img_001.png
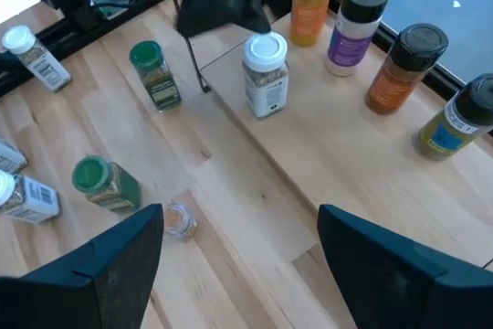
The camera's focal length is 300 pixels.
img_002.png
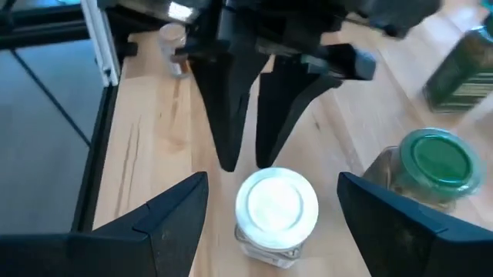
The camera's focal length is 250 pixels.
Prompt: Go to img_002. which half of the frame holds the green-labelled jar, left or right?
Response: right

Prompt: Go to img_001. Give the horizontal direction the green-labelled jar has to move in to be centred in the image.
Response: right

